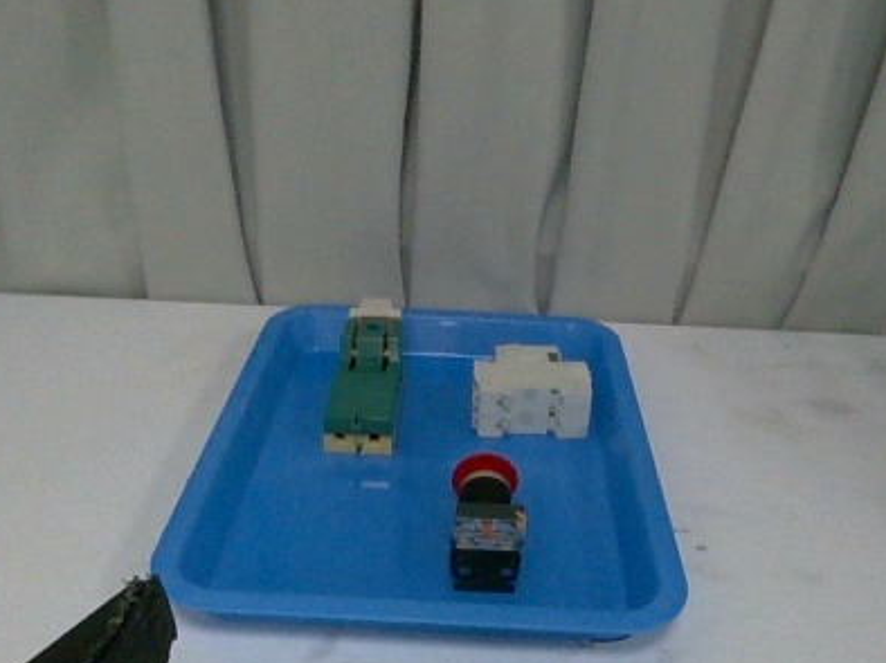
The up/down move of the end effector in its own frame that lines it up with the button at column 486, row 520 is 22.4 centimetres down.
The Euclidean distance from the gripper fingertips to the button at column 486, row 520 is 37.9 centimetres.
